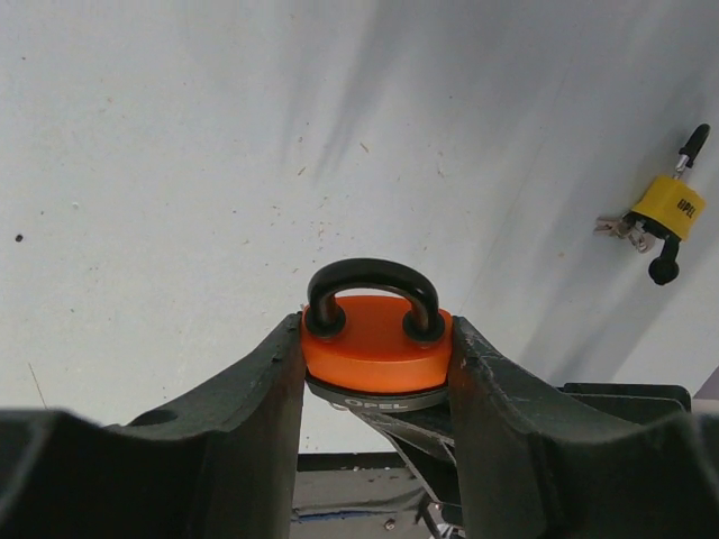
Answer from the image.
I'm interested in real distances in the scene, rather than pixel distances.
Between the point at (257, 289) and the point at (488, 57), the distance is 19 cm.
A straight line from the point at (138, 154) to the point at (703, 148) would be 40 cm long.
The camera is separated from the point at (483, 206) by 32 cm.
